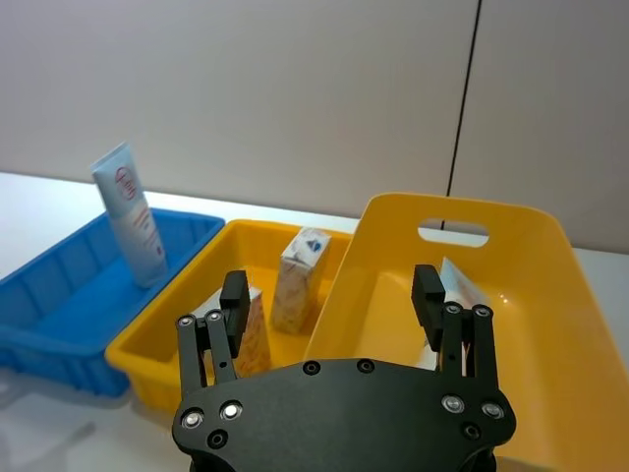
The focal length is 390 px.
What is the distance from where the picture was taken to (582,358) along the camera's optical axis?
0.950 ft

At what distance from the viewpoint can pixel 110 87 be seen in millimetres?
610

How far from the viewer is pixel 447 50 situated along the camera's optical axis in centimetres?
43.7

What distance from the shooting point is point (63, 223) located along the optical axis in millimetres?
636

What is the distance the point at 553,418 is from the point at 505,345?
8.9cm

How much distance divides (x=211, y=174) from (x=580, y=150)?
527mm

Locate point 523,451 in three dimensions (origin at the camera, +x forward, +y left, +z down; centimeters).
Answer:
(29.8, -16.2, 17.0)

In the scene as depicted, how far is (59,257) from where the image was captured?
45.6 cm

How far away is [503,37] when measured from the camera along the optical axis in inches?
16.31

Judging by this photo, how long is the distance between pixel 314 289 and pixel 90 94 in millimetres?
519

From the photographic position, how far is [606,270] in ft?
1.565

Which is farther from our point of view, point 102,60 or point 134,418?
point 102,60

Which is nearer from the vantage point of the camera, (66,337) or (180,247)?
(66,337)

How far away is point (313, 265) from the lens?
14.42 inches

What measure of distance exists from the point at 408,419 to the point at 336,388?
21 mm

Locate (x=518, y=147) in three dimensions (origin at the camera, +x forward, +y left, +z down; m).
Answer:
(0.470, -0.248, -0.107)

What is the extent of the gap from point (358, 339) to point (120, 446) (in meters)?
0.233

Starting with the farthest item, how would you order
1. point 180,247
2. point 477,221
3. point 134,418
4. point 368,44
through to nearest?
point 180,247
point 368,44
point 477,221
point 134,418

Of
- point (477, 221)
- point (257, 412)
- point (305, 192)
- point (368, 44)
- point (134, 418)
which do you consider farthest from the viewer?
point (305, 192)

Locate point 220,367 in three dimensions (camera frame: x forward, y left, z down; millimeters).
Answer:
(134, 33, 46)

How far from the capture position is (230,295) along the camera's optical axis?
0.163 m

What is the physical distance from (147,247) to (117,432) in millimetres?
195

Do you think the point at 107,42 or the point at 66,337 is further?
the point at 107,42
